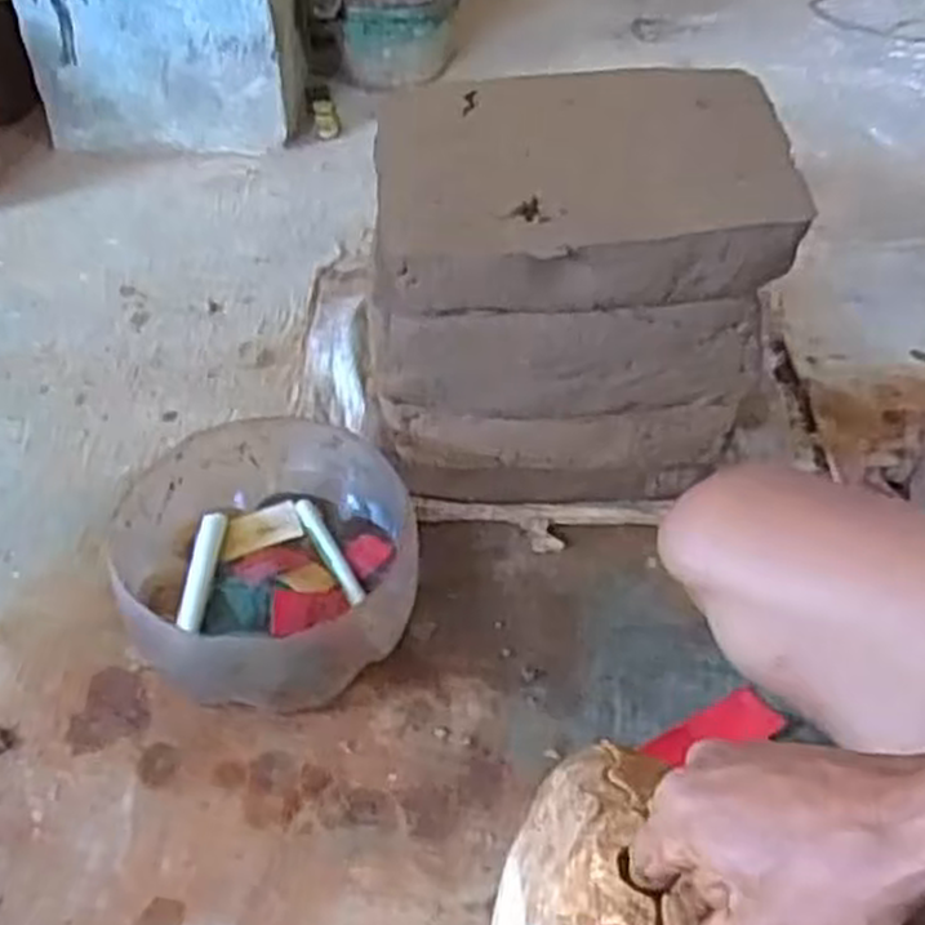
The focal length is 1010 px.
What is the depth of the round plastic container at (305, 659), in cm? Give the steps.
Edge pixels: (106, 564), (420, 564)
Physical size ~ 26.0 cm
Apparent size = 420 - 106 = 314 px
Depth = focal length * physical size / apparent size = 1010 * 26.0 / 314 = 83.6 cm
